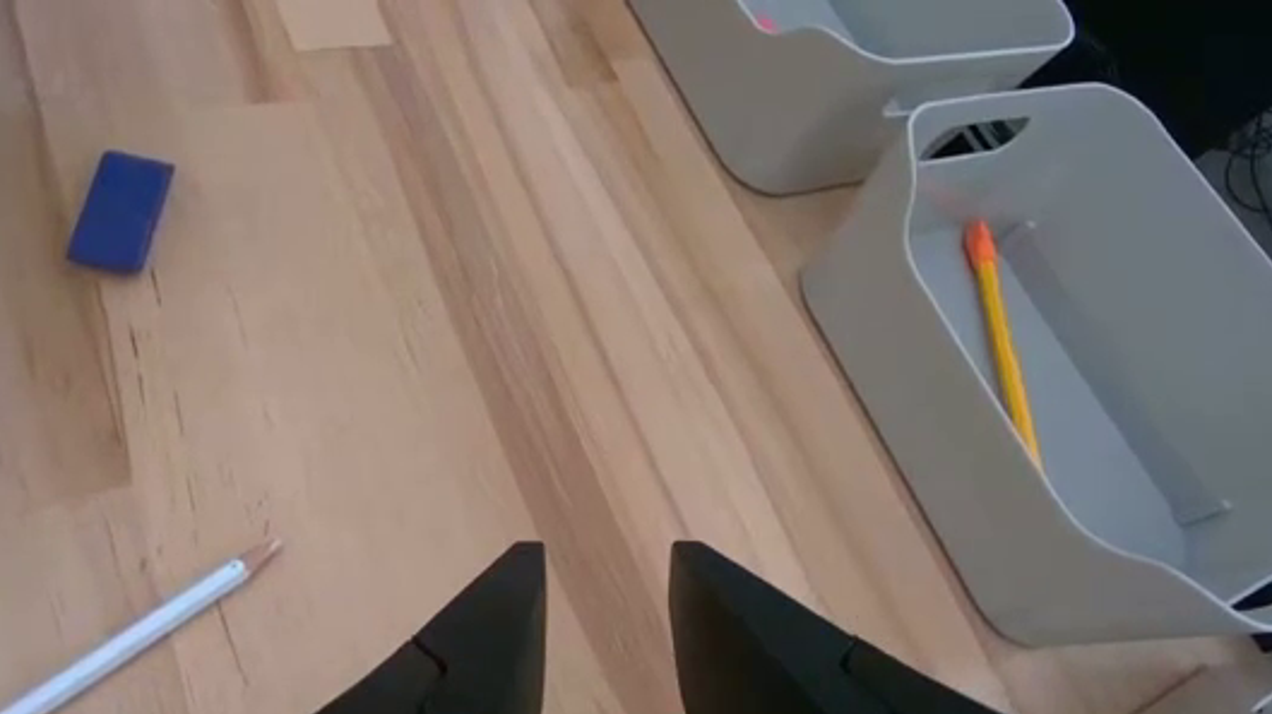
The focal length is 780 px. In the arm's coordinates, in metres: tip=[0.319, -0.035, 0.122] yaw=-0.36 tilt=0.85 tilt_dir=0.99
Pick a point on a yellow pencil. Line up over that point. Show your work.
Yellow pencil: at (1001, 337)
Where the gripper would land: (467, 704)
Gap right in the picture ~ 0.225 m
Gap up in the picture ~ 0.160 m
Picture right, in the arm's axes = (cos(yaw), sin(yaw)) = (cos(-0.36), sin(-0.36)) = (0.936, -0.352)
Picture up, in the arm's axes = (-sin(yaw), cos(yaw)) = (0.352, 0.936)
Move = gap right * picture right + gap up * picture up = 0.225 * (0.936, -0.352) + 0.160 * (0.352, 0.936) = (0.267, 0.071) m
New position = tip + move = (0.319, -0.035) + (0.267, 0.071) = (0.586, 0.036) m
Length of the move = sqrt(0.267**2 + 0.071**2) = 0.276 m
Already lined up (within 0.02 m)? 0.276 >= 0.02, so no
